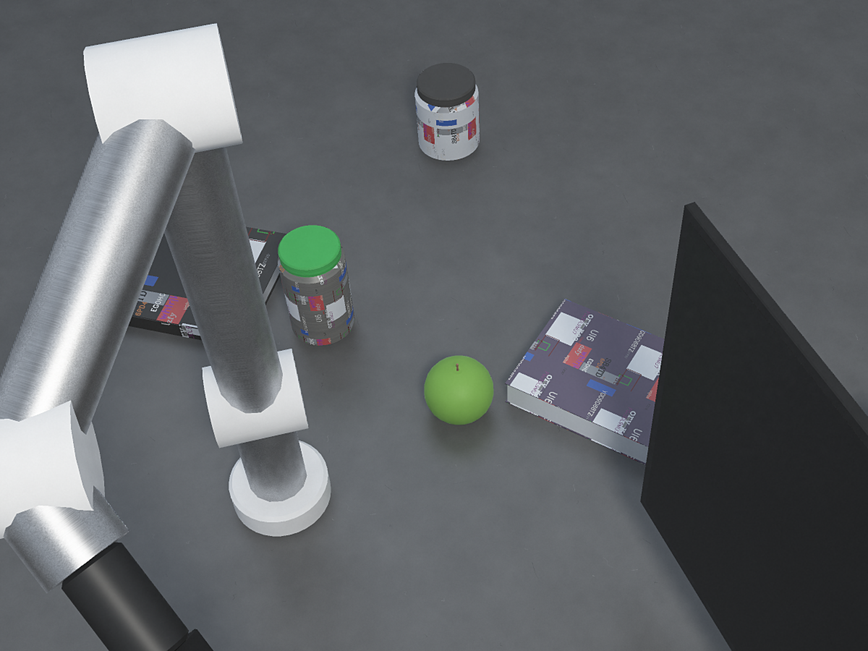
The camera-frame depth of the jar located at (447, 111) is 1.50 meters.
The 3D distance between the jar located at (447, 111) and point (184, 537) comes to 0.62 meters.
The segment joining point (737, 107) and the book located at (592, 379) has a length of 0.53 meters.
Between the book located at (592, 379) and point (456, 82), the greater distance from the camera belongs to point (456, 82).
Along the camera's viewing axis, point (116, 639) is 0.70 meters out.
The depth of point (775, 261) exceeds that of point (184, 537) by 0.20 meters.
